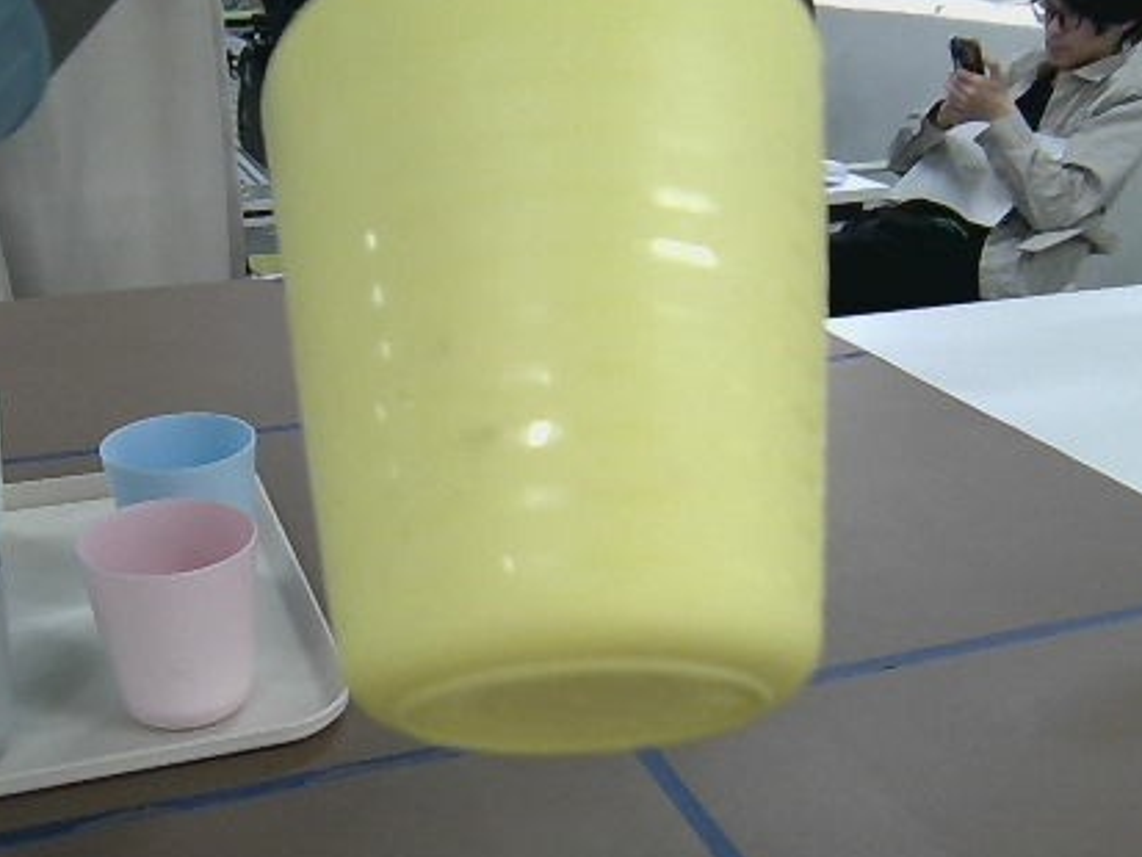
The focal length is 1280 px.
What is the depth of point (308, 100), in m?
0.185
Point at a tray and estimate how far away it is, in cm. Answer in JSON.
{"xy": [76, 733], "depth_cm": 56.0}
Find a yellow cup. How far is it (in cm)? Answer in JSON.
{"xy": [488, 120], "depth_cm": 16.9}
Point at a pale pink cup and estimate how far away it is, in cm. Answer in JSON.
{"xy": [142, 595], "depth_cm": 51.9}
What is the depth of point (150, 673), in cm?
54.1
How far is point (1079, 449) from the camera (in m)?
1.103
